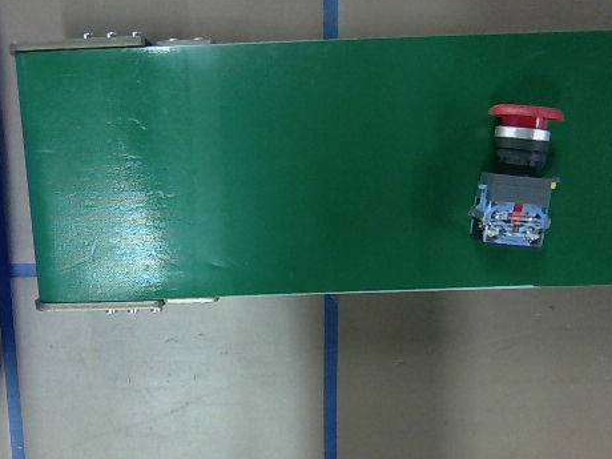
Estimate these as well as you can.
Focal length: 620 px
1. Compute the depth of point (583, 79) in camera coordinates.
35.8 cm
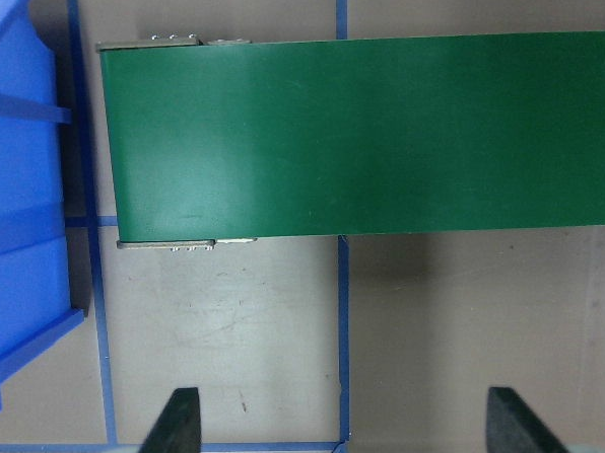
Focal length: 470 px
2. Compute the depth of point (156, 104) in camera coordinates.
35.8 cm
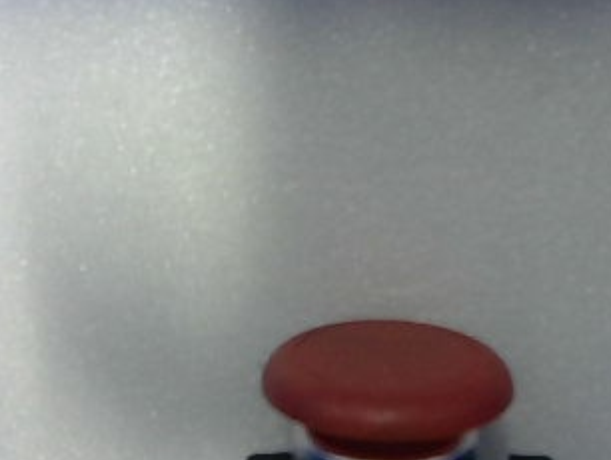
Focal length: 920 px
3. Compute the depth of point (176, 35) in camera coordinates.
16.3 cm
